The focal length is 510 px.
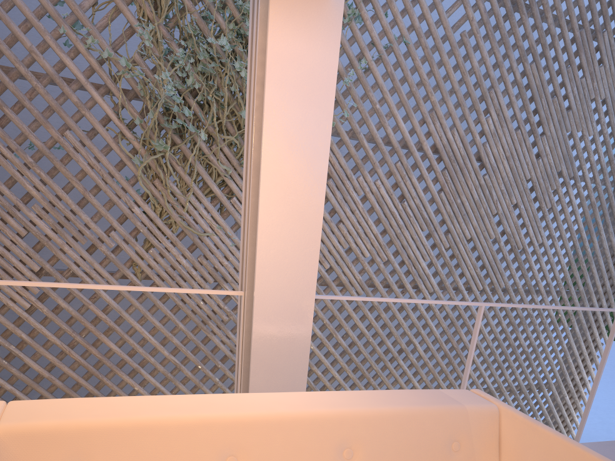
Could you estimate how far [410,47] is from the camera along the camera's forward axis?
3197 millimetres

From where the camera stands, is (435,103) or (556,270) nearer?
(435,103)

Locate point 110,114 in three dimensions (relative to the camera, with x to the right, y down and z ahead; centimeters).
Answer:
(-84, -46, 256)

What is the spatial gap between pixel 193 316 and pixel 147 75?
1048mm

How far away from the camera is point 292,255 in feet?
4.06

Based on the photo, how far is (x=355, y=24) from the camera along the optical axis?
3049 millimetres

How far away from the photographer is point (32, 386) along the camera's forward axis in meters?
2.42

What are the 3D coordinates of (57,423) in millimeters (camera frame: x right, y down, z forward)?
(-386, 279, 745)

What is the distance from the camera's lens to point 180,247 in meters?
2.71

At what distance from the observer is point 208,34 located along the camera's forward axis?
2736mm

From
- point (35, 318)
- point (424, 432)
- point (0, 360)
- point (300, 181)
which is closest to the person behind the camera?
point (424, 432)

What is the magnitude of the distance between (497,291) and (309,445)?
312cm

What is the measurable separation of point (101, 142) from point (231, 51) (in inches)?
60.4

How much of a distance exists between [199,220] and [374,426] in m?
1.99

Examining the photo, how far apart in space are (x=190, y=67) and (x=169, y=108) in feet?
0.64

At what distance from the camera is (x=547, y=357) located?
4.02 meters

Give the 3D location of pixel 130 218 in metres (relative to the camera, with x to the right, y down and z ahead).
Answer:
(-0.83, -0.04, 2.61)

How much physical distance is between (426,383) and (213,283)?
72.1 inches

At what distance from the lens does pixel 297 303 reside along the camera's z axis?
1.25m

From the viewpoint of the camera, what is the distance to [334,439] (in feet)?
2.89

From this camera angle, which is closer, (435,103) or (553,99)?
(435,103)

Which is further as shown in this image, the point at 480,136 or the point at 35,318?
the point at 35,318

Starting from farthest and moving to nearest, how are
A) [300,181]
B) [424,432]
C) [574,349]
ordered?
[574,349], [300,181], [424,432]
